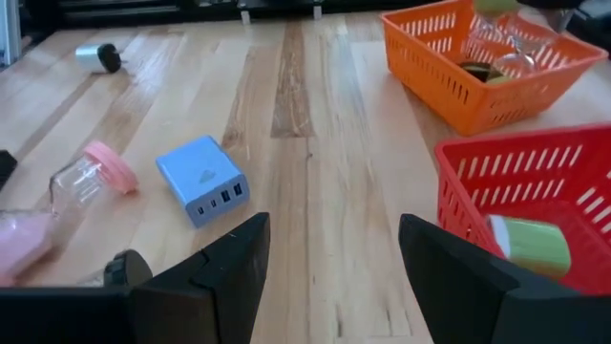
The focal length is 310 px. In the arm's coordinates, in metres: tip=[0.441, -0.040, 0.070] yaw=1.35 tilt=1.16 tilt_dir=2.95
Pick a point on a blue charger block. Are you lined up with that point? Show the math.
Blue charger block: pixel (204, 177)
Where the gripper would land if it went straight down: (335, 316)
Gap right in the picture ~ -0.083 m
Gap up in the picture ~ 0.082 m
Picture right, in the arm's axes = (cos(yaw), sin(yaw)) = (cos(1.35), sin(1.35)) = (0.219, 0.976)
Picture up, in the arm's axes = (-sin(yaw), cos(yaw)) = (-0.976, 0.219)
Move = gap right * picture right + gap up * picture up = -0.083 * (0.219, 0.976) + 0.082 * (-0.976, 0.219) = (-0.098, -0.063) m
Target = tip + move = (0.441, -0.040) + (-0.098, -0.063) = (0.343, -0.103) m
Distance to move = sqrt((-0.098)**2 + (-0.063)**2) = 0.117 m
Lined up (within 0.02 m)? 0.117 >= 0.02, so no
